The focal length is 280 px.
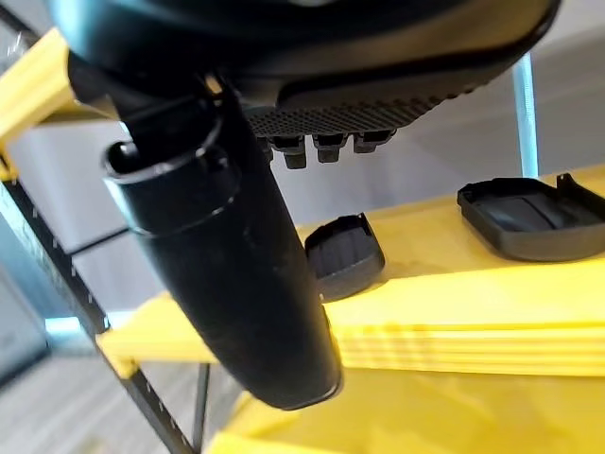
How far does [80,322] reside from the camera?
53.6 centimetres

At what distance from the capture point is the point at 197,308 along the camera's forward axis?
68mm

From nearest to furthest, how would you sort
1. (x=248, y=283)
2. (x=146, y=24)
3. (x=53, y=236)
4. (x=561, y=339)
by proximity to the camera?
(x=146, y=24) < (x=248, y=283) < (x=561, y=339) < (x=53, y=236)

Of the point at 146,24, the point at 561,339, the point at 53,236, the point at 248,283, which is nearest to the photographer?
the point at 146,24

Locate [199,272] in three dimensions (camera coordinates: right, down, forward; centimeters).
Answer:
(-2.2, 0.8, 6.3)

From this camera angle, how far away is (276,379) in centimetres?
7.8

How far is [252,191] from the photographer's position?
0.06 metres

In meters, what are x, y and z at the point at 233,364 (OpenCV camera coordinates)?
(-0.018, 0.035, 0.077)

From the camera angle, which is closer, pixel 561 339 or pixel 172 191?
pixel 172 191

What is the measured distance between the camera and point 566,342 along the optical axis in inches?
9.53

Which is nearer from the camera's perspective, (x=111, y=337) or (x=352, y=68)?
(x=352, y=68)

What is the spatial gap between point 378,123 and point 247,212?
4.4 cm

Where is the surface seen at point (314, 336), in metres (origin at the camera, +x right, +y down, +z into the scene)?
(0.004, 0.028, 0.080)

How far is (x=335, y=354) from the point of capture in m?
0.09

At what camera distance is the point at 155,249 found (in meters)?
0.06

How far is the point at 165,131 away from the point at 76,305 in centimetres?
62.9

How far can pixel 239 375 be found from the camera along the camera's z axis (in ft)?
0.26

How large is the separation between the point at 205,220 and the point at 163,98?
0.93 inches

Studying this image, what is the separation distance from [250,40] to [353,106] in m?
0.03

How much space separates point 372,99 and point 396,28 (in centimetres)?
1.8

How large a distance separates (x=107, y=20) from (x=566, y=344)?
0.35m

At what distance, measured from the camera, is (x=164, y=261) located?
0.206 feet

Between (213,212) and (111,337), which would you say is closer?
(213,212)
